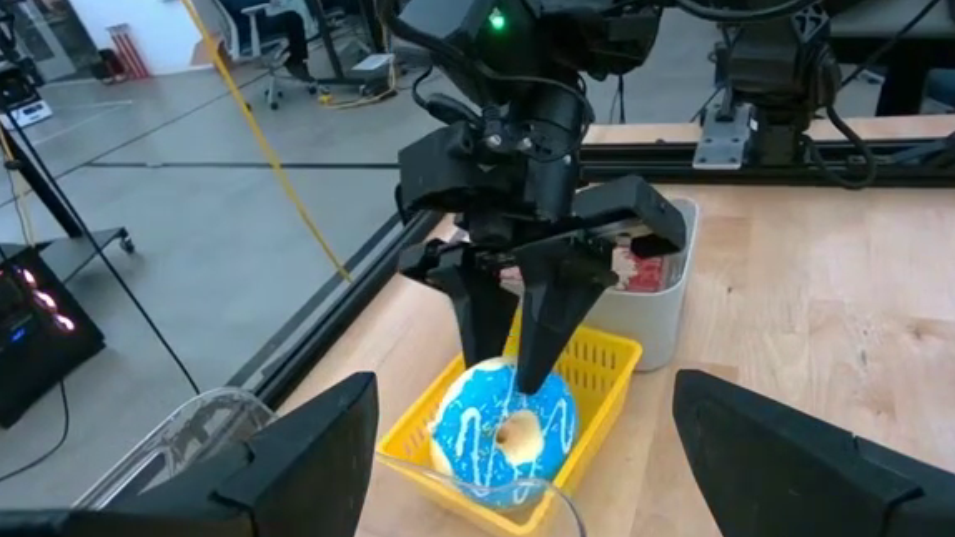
The fingertips would come level with the blue-iced donut after a forward move of 0.140 meters.
